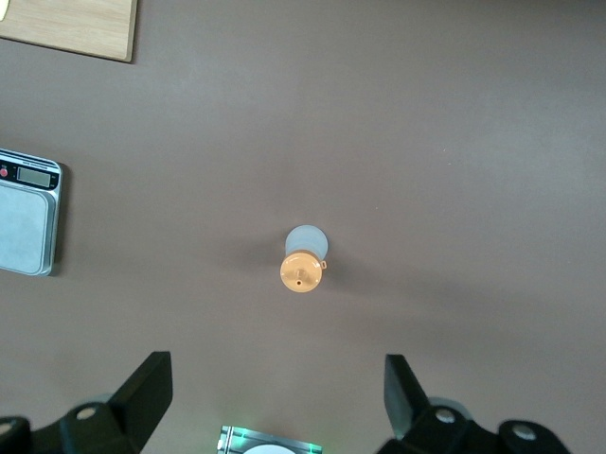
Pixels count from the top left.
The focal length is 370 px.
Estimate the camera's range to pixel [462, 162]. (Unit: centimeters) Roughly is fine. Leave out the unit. 58
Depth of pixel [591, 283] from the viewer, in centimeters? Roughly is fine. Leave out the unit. 61
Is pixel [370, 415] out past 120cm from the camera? no
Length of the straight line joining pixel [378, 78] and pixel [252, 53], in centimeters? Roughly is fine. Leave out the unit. 20
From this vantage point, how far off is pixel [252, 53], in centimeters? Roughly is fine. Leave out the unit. 57
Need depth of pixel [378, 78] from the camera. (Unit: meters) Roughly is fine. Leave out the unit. 0.57
